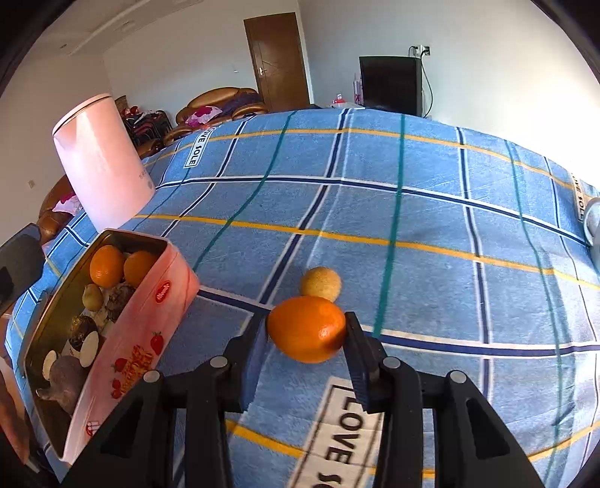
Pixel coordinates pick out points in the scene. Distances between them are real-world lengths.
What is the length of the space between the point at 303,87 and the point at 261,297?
14.793ft

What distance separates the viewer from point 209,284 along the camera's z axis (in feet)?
0.568

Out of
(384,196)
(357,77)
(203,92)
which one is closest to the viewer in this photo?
(384,196)

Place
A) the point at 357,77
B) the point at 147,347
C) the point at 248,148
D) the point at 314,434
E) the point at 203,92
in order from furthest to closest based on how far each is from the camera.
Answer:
the point at 203,92 > the point at 357,77 > the point at 248,148 > the point at 147,347 > the point at 314,434

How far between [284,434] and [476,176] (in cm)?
29.6

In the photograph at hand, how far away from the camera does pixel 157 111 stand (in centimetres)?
277.0

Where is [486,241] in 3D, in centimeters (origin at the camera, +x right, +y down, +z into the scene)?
(16.5, -1.6, 15.9)

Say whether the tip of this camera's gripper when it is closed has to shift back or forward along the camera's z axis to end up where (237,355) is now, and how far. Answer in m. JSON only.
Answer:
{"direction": "back", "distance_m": 0.052}

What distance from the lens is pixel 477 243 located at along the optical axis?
0.160 meters

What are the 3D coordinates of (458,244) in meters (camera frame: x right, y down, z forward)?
(0.131, -0.012, 0.163)

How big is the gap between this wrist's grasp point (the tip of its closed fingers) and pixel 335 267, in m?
0.053

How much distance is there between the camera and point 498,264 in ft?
0.465

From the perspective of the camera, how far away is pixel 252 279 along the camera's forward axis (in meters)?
0.170

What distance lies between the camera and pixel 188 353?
134 millimetres

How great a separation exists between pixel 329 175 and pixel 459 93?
52.38 inches

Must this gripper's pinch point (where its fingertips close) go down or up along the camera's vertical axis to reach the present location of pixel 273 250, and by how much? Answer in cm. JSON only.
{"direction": "up", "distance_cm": 4.3}

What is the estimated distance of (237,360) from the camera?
0.074 m

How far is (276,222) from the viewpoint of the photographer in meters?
0.213

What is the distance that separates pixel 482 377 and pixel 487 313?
0.047 metres

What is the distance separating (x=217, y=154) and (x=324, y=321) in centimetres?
31.1

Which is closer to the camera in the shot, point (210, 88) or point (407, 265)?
point (407, 265)

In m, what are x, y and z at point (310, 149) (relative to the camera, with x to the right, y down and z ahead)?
(0.009, -0.134, 0.260)

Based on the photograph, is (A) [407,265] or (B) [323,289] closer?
(B) [323,289]

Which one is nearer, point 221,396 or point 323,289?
point 221,396

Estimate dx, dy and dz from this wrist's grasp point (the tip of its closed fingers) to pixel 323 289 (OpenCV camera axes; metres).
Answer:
(0.011, -0.018, 0.007)

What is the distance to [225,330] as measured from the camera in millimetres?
144

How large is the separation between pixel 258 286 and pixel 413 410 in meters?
0.134
